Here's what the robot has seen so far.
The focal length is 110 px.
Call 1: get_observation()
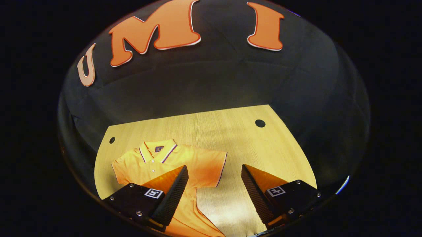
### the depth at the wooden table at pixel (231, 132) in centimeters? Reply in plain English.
Maybe 44.3 centimeters.

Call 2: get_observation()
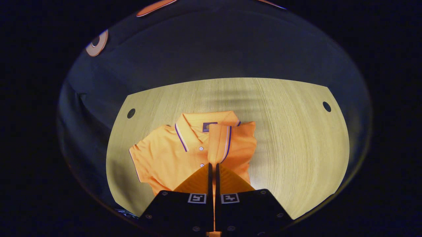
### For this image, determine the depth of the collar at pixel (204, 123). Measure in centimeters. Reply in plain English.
29.6 centimeters from the camera.

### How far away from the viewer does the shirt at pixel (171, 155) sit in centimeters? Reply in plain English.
Estimated at 25.9 centimeters.

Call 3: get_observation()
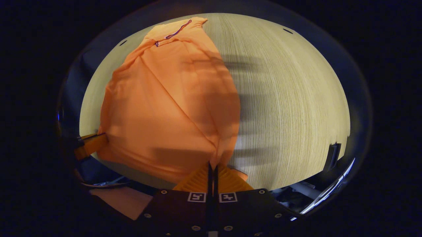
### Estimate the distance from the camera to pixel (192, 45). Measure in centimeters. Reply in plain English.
Approximately 16.1 centimeters.

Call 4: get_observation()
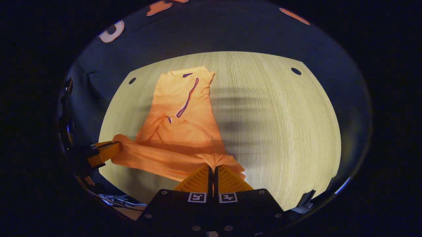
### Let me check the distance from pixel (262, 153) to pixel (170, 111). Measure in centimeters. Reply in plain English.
I'd say 26.9 centimeters.

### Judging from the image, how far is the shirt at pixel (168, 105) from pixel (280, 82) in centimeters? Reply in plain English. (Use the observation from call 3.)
I get 19.6 centimeters.

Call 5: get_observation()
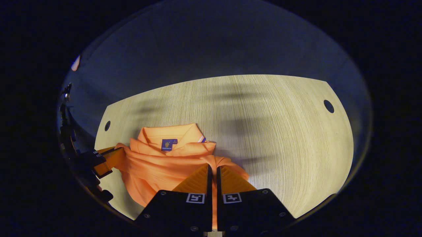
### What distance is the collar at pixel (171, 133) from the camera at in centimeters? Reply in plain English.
It's roughly 22.5 centimeters from the lens.

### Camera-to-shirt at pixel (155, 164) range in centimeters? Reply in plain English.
Its depth is about 17.7 centimeters.

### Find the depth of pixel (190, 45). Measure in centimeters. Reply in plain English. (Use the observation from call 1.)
The depth is 24.8 centimeters.

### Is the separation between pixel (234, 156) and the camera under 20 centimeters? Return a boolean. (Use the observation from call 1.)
False

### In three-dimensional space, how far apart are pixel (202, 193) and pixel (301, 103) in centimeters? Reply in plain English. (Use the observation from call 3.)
Around 20.8 centimeters, point to point.

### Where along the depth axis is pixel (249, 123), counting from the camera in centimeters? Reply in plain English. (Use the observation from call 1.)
Roughly 47.1 centimeters.

